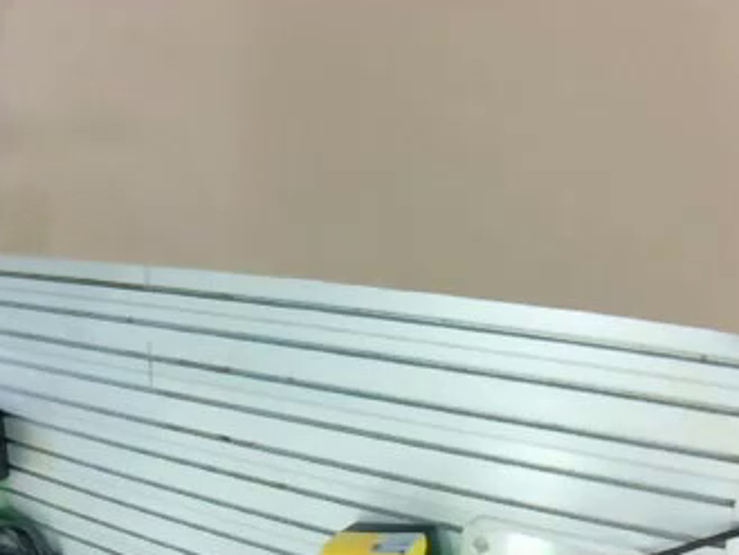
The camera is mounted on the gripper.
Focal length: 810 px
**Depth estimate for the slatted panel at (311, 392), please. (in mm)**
around 612 millimetres

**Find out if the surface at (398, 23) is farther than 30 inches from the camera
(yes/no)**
no

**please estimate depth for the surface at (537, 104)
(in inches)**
around 14.5 inches

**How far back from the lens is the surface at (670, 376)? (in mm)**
around 489 millimetres

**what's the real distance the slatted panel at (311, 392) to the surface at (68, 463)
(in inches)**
around 12.1 inches

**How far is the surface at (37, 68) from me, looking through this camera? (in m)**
around 0.500 metres

